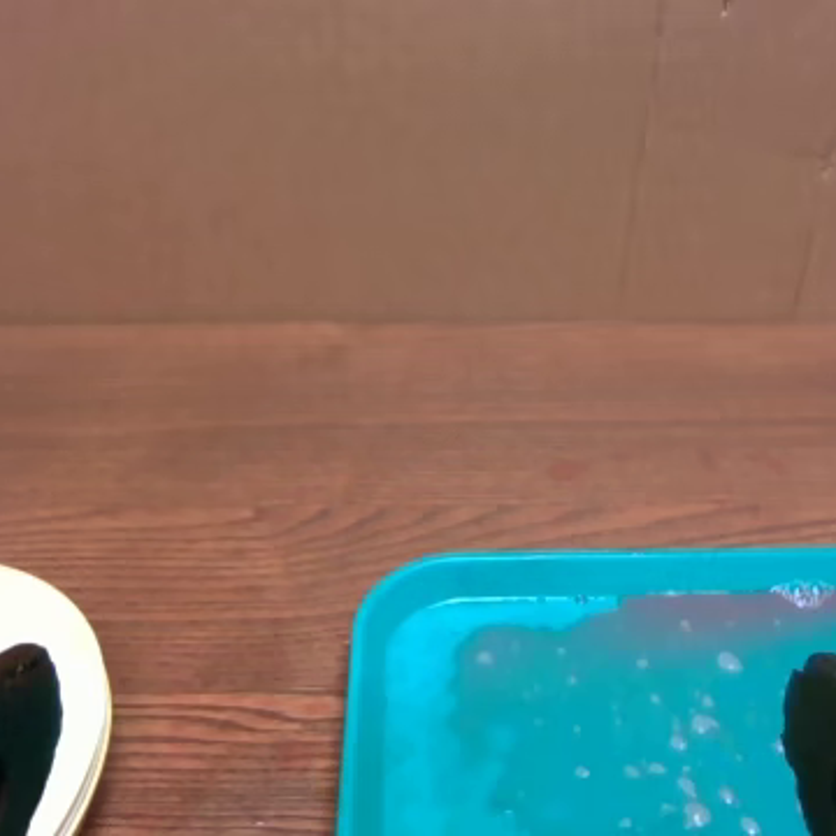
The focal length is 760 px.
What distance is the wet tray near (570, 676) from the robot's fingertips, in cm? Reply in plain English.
From the end effector fingertips to the wet tray it is 22.5cm.
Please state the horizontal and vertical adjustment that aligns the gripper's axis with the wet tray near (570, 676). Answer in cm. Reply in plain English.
To center the wet tray near (570, 676) on the tool axis, the gripper moves 5.8cm right and 15.2cm down.
